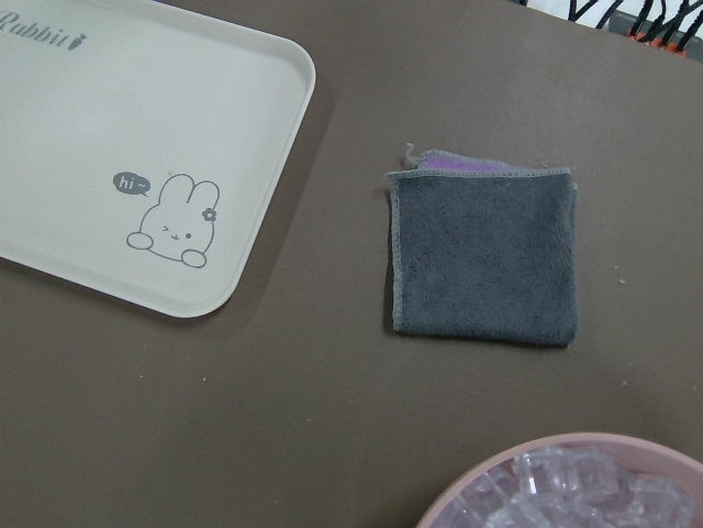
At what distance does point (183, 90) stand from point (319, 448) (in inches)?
10.98

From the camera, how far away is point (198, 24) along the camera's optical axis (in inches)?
15.78

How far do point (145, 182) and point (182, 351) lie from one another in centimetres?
12.7

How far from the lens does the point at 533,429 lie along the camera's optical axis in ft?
1.076

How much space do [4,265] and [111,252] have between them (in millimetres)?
76

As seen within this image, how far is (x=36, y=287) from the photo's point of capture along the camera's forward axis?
352 mm

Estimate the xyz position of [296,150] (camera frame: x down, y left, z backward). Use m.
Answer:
(-0.083, 0.042, -0.377)

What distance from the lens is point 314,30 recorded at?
1.317ft

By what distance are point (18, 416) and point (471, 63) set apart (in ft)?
1.335

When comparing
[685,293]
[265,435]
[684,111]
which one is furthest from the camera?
[684,111]

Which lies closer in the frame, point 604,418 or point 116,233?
point 604,418

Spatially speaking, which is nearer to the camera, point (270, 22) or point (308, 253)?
point (308, 253)

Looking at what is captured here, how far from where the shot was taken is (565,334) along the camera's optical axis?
330mm

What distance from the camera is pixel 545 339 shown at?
0.331 meters

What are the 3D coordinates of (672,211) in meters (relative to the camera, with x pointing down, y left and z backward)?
(-0.036, -0.230, -0.364)

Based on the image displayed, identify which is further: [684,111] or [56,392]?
[684,111]

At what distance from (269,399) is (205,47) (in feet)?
0.893

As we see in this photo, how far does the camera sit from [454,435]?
1.074 feet

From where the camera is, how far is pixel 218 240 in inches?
14.11

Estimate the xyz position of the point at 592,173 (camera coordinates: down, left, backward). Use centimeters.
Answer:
(-6.5, -17.5, -37.1)

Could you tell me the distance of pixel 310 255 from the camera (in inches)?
14.05

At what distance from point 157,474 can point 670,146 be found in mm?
425

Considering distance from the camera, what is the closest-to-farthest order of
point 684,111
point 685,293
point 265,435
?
point 265,435 < point 685,293 < point 684,111
